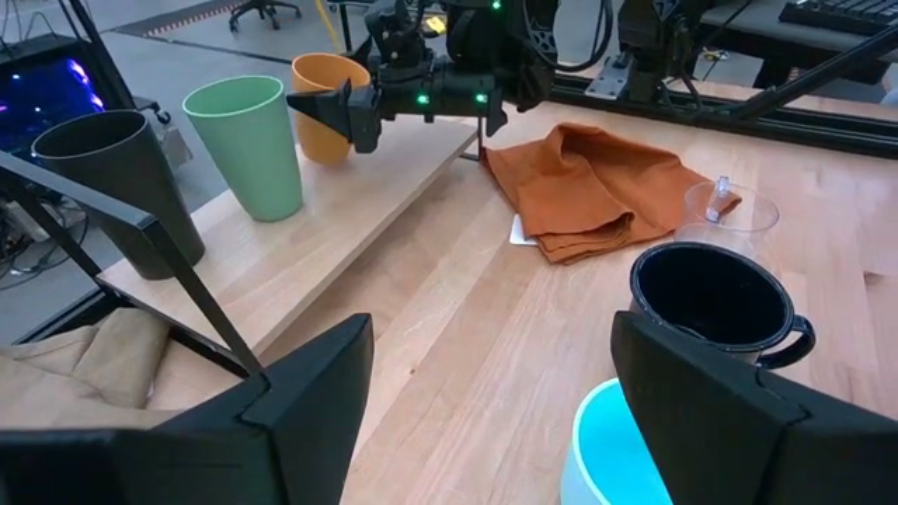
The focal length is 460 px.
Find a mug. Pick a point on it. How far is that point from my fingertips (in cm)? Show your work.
Where the fingertips would meet: pixel (494, 336), depth ≈ 11.0 cm
Mug: pixel (706, 292), depth ≈ 36.1 cm
Ahead = object depth − fingertip depth = 36.1 − 11.0 = 25.1 cm
Right of the fingertips ≈ 19.3 cm
Down from the fingertips ≈ 0.9 cm
Distance = √(ahead² + right² + down²) = √(25.1² + 19.3² + 0.9²) = 31.7 cm
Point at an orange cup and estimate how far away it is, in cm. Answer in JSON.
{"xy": [323, 69], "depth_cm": 48.9}
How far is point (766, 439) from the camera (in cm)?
6.1
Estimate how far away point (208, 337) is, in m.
0.355
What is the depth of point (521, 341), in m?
0.394
